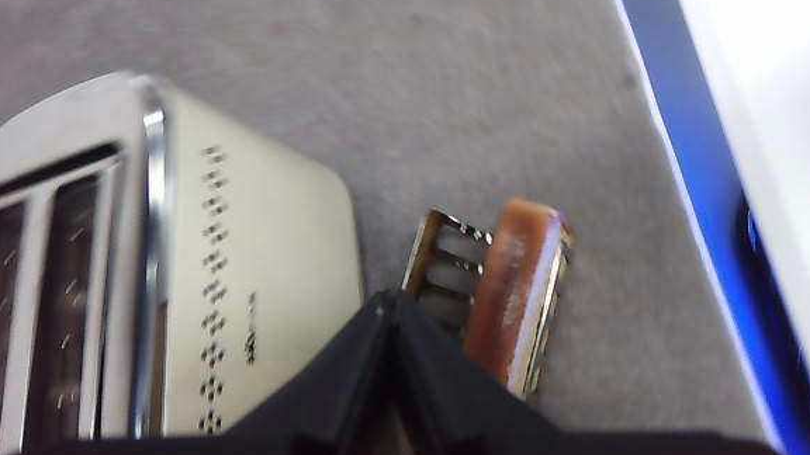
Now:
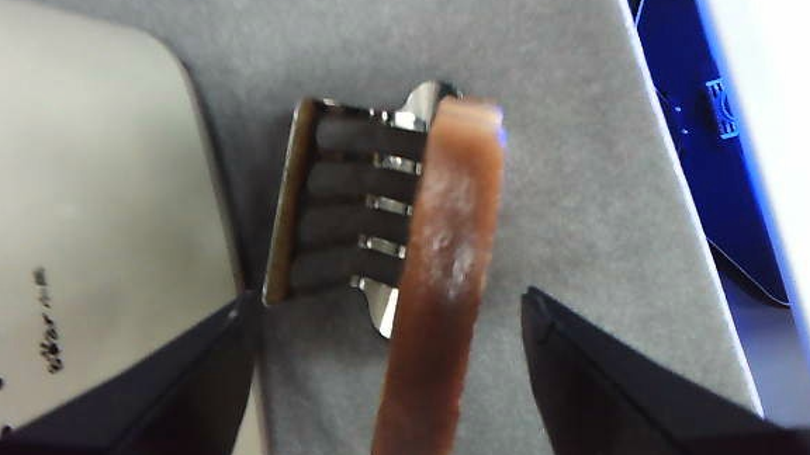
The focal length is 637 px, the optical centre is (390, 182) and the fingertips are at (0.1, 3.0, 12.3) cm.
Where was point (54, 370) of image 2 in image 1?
[249, 360]
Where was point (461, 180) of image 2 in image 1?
[521, 235]
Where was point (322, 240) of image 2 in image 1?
[434, 319]
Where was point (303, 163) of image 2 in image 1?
[426, 259]
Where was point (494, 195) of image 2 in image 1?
[541, 245]
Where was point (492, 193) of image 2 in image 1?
[540, 243]
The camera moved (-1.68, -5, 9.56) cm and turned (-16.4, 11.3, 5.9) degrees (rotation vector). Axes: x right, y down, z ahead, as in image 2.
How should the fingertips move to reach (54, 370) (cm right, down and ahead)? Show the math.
Same point in image 1: (249, 360)
Lens distortion: small
With the camera's turn undone = (249, 360) rotated by (16.4, -11.3, -5.9) degrees = (128, 198)
Parallax in y = 198 − 370 = -172 px
Pixels from centre = 198 − 182 = 16 px
Depth = (focal length × move down − pixels from centre × move ahead) ÷ parallax = (637 × (-5) − 16 × 9.56) ÷ (-172) = (-3185 − 152.96) ÷ (-172) = -3337.96 ÷ (-172) = 19.4 cm
Right of the camera = (x − centre x) × depth ÷ focal length = (54 − 390) × 19.4 ÷ 637 = -10.2 cm
Down from the camera = (y − centre y) × depth ÷ focal length = (370 − 182) × 19.4 ÷ 637 = 5.7 cm
Offset = (right, down, depth) − fingertips = (-10.2, 5.7, 19.4) − (0.1, 3.0, 12.3) = (-10.3, 2.7, 7.1) cm
Between the fingers? no
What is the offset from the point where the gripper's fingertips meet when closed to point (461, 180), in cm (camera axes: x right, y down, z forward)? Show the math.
Same point in image 1: (521, 235)
Lens distortion: small
With the camera's turn undone = (521, 235) rotated by (16.4, -11.3, -5.9) degrees = (389, 44)
Parallax in y = 44 − 180 = -136 px
Pixels from centre = 44 − 182 = -138 px
Depth = (focal length × move down − pixels from centre × move ahead) ÷ parallax = (637 × (-5) − (-138) × 9.56) ÷ (-136) = (-3185 − (-1319.28)) ÷ (-136) = -1865.72 ÷ (-136) = 13.7 cm
Right of the camera = (x − centre x) × depth ÷ focal length = (461 − 390) × 13.7 ÷ 637 = 1.5 cm
Down from the camera = (y − centre y) × depth ÷ focal length = (180 − 182) × 13.7 ÷ 637 = 0.0 cm
Offset = (right, down, depth) − fingertips = (1.5, 0.0, 13.7) − (0.1, 3.0, 12.3) = (1.4, -3.0, 1.4) cm
Between the fingers? no
